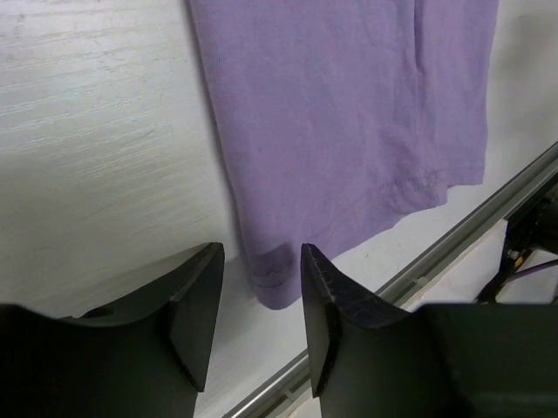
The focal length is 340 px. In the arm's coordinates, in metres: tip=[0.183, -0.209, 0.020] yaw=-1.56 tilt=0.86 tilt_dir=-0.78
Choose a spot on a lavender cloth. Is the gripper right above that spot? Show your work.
Lavender cloth: at (350, 106)
Spot straight below the gripper: (250, 245)
Error right in the picture ≈ 0.063 m
Error up in the picture ≈ 0.059 m
Picture right, in the arm's axes = (cos(yaw), sin(yaw)) = (cos(-1.56), sin(-1.56)) = (0.011, -1.000)
Picture up, in the arm's axes = (-sin(yaw), cos(yaw)) = (1.000, 0.011)
Move = error right × picture right + error up × picture up = 0.063 × (0.011, -1.000) + 0.059 × (1.000, 0.011) = (0.060, -0.062) m
Goal = tip + move = (0.183, -0.209) + (0.060, -0.062) = (0.243, -0.271) m
Length of the move = √(0.060² + (-0.062)²) = 0.086 m
Lined up (within 0.02 m)? 0.086 ≥ 0.02, so no
